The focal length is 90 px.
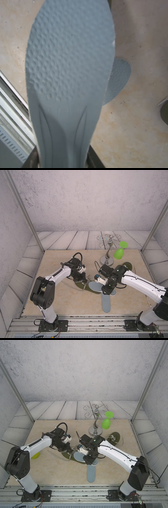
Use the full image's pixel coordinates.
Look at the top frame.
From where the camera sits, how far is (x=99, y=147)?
0.281 metres

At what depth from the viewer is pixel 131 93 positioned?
0.245 meters

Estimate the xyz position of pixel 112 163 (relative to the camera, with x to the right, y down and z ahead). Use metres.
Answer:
(0.081, 0.221, 0.298)

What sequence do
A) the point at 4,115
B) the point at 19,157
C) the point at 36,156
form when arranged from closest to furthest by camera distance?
the point at 36,156 → the point at 4,115 → the point at 19,157

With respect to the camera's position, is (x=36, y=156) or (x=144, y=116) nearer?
(x=36, y=156)

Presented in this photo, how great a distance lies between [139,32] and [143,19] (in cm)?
2.1

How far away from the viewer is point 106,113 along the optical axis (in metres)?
0.254

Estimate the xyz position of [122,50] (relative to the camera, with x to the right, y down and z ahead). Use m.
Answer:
(0.076, -0.064, 0.220)

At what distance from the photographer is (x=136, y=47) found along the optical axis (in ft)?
0.725

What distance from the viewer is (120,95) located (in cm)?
24.5

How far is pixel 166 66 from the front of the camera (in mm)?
236

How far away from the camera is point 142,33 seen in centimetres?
21.6

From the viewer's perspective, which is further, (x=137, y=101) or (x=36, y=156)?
(x=137, y=101)

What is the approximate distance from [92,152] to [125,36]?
0.208 metres

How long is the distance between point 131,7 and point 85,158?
0.240 meters

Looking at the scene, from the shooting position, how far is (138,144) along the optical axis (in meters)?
0.284

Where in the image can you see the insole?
(68, 65)

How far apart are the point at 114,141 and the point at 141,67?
0.616 feet
